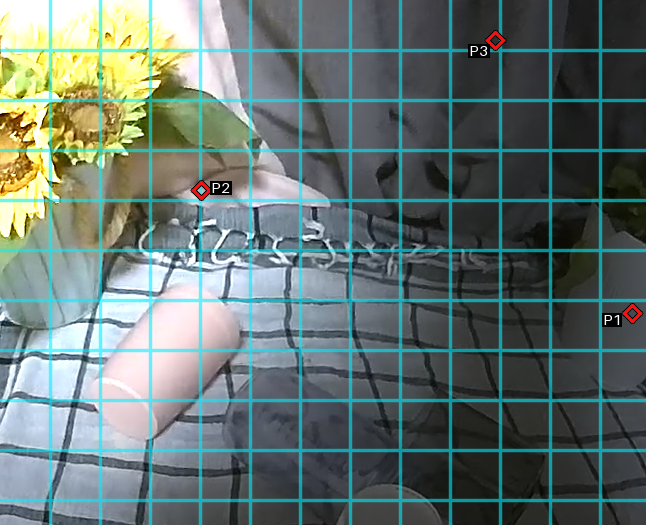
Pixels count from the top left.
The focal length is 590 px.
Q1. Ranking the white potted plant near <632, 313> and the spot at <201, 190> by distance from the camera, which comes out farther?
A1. the spot at <201, 190>

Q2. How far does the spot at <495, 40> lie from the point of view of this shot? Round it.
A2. 0.50 m

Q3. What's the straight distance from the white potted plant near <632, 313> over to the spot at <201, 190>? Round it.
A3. 0.45 m

